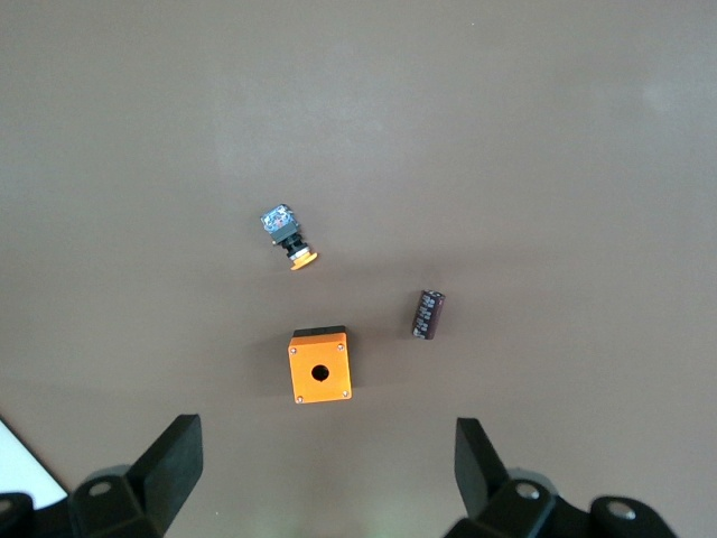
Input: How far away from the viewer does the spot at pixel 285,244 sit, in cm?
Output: Around 54.5 centimetres.
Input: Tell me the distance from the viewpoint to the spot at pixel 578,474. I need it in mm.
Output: The camera is 657 millimetres from the spot at pixel 578,474.
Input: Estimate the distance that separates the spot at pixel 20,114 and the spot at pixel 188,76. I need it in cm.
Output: About 21.0 centimetres.
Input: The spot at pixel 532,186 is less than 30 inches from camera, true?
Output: Yes.
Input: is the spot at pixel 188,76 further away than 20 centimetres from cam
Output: Yes.
